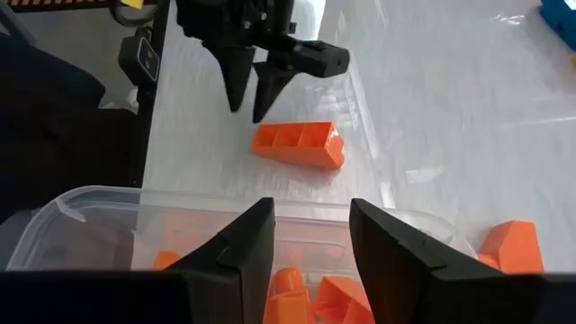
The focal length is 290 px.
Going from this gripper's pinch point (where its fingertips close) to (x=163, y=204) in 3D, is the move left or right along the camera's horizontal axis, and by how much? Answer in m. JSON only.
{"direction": "left", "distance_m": 0.085}

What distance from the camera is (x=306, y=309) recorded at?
23.4cm

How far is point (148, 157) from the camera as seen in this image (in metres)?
0.350

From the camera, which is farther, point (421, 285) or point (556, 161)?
point (556, 161)

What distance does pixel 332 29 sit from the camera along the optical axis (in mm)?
434

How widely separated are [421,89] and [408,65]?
0.044 metres

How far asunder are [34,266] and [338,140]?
0.835ft

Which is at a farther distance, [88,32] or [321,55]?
[88,32]

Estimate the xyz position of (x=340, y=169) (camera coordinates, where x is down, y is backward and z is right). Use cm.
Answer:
(0.9, -33.8, 6.3)

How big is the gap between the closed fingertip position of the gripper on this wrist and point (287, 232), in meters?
0.208

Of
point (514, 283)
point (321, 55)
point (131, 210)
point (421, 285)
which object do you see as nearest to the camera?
point (514, 283)

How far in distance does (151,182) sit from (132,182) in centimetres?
2.2

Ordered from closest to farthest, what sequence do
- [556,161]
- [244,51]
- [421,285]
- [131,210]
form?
1. [421,285]
2. [131,210]
3. [244,51]
4. [556,161]

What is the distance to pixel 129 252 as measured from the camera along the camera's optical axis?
23.8 cm

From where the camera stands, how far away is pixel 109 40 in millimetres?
1554

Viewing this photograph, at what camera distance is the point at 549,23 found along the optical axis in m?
0.429

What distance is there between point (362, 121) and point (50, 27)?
2008mm

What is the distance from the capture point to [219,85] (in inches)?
15.48

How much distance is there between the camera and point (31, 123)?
0.608 m

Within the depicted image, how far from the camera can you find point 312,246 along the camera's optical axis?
30.3 cm

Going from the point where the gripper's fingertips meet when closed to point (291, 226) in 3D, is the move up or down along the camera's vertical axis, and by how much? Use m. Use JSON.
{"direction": "down", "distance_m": 0.050}

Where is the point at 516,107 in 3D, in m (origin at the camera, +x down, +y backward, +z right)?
(-0.069, -0.370, 0.294)

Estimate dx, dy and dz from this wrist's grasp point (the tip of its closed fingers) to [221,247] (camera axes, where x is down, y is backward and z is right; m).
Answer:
(0.001, 0.044, -0.025)

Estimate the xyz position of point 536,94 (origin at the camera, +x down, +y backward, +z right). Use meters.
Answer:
(-0.087, -0.377, 0.327)

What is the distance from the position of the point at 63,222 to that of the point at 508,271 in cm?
35.1

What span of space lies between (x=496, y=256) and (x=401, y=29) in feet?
1.081

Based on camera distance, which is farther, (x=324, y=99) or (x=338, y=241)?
(x=324, y=99)
